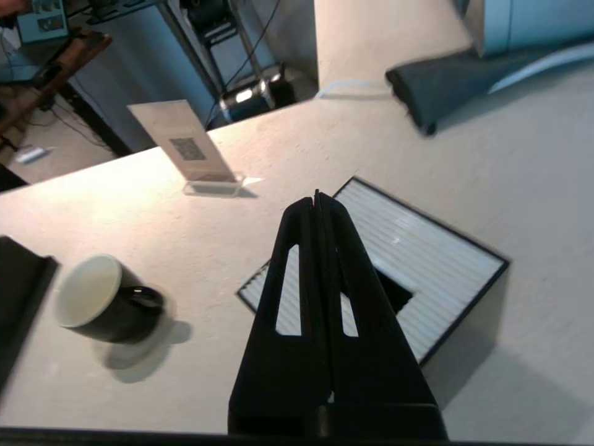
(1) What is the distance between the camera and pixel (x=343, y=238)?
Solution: roughly 105 millimetres
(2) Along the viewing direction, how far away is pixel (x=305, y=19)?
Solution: roughly 1454 millimetres
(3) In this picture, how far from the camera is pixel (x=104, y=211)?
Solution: roughly 666 millimetres
